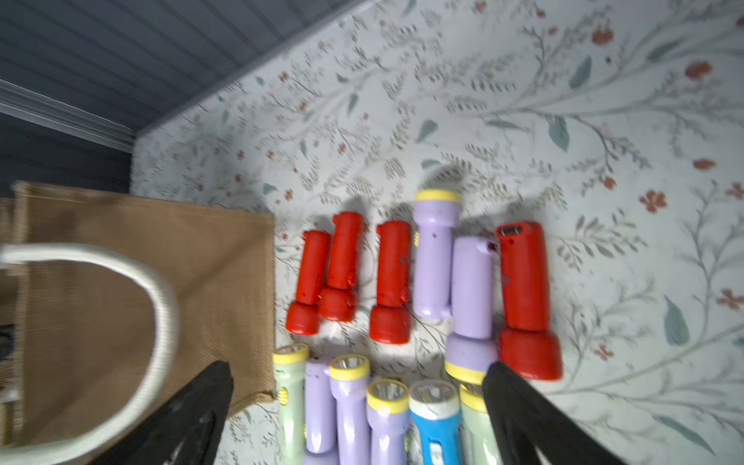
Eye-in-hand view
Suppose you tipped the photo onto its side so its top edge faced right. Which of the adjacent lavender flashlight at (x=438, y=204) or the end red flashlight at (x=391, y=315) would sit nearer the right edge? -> the adjacent lavender flashlight
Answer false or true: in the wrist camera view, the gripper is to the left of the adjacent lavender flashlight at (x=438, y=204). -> true
